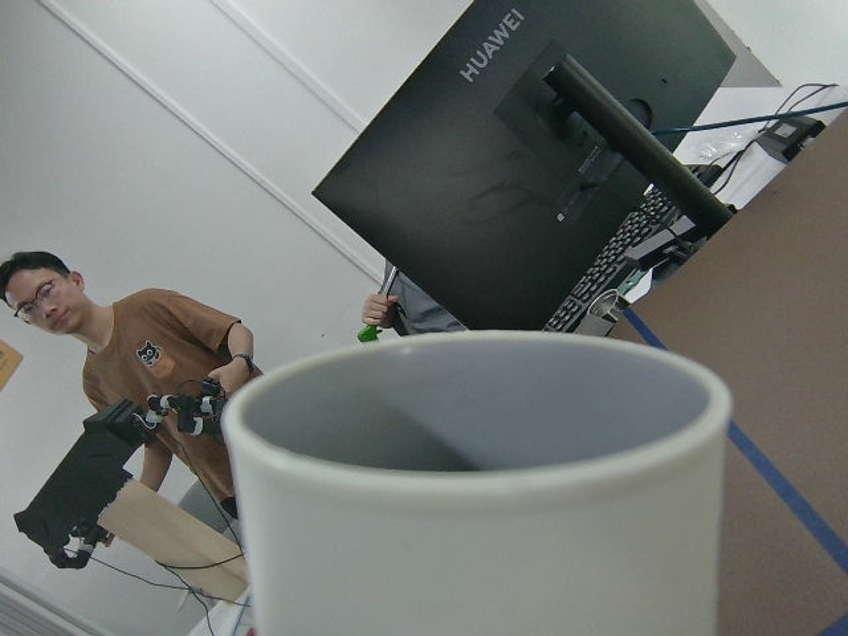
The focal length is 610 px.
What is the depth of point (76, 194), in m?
2.484
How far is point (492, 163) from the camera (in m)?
0.714
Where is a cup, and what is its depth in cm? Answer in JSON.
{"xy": [475, 482], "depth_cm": 8.0}
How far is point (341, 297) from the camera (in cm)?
266.0
